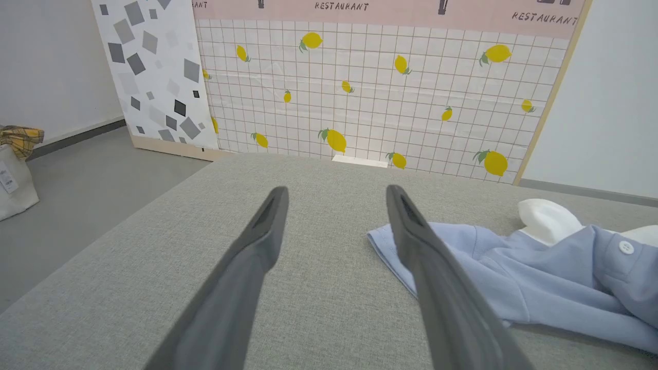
How far away from the viewer does the spot at x=440, y=225 sit (m)? Roughly is fine. Digits only.
=> 0.29
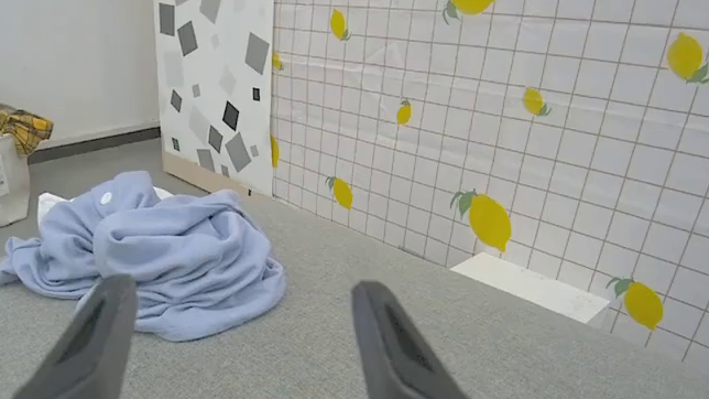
How far away from the viewer does the spot at x=580, y=170 sit (m)? Roughly is fine. Digits only.
=> 0.92
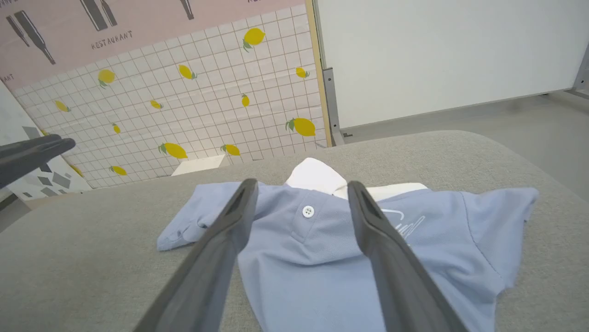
How far away from the viewer does the spot at x=347, y=269 sit (m)? Roughly is fine. Digits only.
=> 0.21
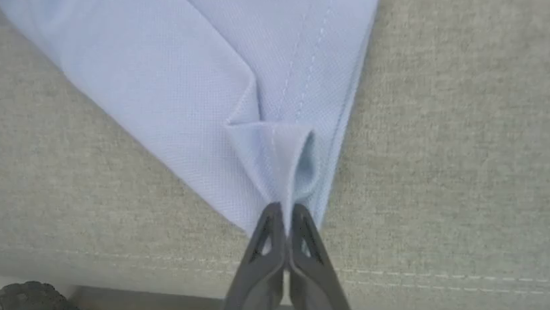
How far away from the viewer does the spot at x=402, y=256 sit (m)? Roughly is fine. Digits only.
=> 0.12
